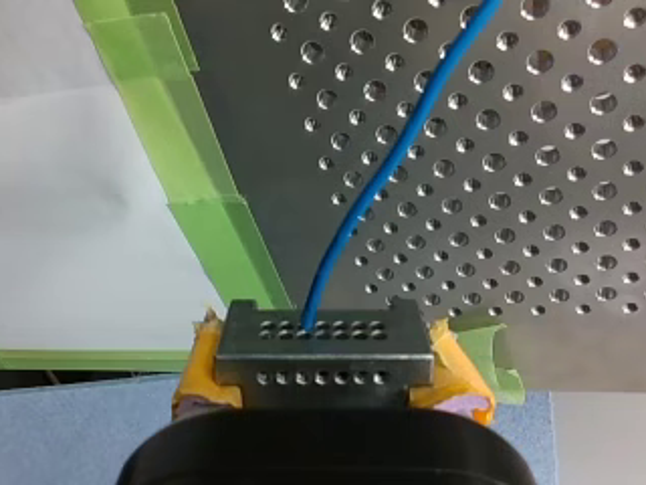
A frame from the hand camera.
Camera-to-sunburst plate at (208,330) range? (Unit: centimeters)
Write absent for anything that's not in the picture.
absent
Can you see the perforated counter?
Yes
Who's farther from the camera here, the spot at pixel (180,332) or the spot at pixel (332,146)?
The spot at pixel (180,332)
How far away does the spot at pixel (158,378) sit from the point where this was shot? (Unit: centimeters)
Approx. 45 cm
